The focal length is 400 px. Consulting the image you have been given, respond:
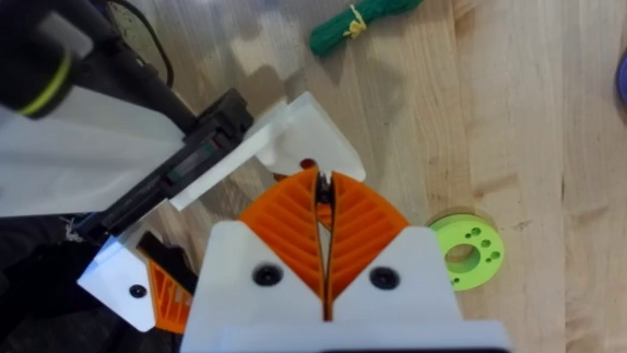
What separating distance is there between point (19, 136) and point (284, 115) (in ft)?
0.375

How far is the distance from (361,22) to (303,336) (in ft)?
0.967

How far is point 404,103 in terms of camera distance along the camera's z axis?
0.382m

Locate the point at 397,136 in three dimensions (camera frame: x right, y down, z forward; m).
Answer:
(0.083, -0.040, 0.395)

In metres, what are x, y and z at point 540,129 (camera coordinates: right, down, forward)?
(0.223, -0.046, 0.392)

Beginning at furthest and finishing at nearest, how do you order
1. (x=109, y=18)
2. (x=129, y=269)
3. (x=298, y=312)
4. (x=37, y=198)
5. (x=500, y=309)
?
(x=500, y=309), (x=109, y=18), (x=129, y=269), (x=37, y=198), (x=298, y=312)

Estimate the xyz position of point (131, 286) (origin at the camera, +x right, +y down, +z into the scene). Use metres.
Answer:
(-0.109, 0.066, 0.241)

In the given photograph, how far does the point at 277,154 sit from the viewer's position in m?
0.213

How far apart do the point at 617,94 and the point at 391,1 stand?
23.9cm

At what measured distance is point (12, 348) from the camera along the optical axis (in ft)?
5.524

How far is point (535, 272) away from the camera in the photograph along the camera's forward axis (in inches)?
18.03

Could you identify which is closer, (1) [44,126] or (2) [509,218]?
(1) [44,126]

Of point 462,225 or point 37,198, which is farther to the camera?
point 462,225

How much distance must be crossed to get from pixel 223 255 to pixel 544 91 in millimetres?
367

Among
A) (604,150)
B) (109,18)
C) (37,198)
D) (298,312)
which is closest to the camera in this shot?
(298,312)

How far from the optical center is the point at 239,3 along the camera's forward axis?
34.9cm

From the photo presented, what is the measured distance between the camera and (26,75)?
3.40 inches

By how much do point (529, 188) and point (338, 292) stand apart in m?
0.368

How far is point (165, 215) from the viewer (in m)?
0.435

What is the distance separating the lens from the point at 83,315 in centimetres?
162.0

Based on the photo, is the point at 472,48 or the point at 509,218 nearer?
the point at 472,48

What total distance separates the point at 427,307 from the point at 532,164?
1.172ft

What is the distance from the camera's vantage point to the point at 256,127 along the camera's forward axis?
20.9 cm
